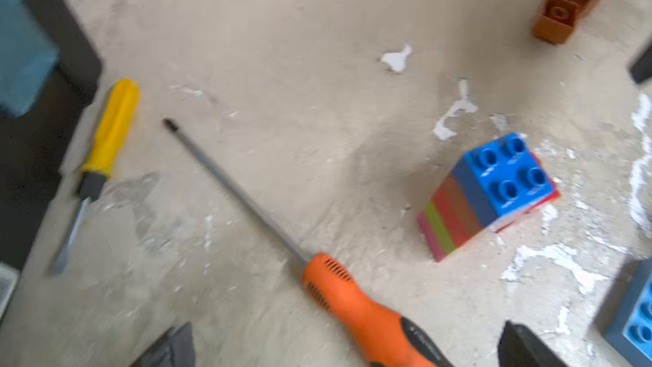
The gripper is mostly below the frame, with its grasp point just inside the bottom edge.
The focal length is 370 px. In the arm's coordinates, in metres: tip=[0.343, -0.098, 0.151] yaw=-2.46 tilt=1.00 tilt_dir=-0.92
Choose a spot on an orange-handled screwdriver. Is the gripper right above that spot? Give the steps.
Orange-handled screwdriver: at (388, 352)
Spot straight below the gripper: (339, 360)
Error right in the image ~ 0.025 m
Error up in the image ~ 0.003 m
Image right, in the arm's axes = (cos(yaw), sin(yaw)) = (cos(-2.46), sin(-2.46)) = (-0.777, -0.630)
Image up, in the arm's axes = (-sin(yaw), cos(yaw)) = (0.630, -0.777)
Move = error right * image right + error up * image up = 0.025 * (-0.777, -0.630) + 0.003 * (0.630, -0.777) = (-0.018, -0.018) m
Target = tip + move = (0.343, -0.098) + (-0.018, -0.018) = (0.325, -0.116) m
Distance to move = sqrt((-0.018)**2 + (-0.018)**2) = 0.025 m
Lined up (within 0.02 m)? 0.025 >= 0.02, so no
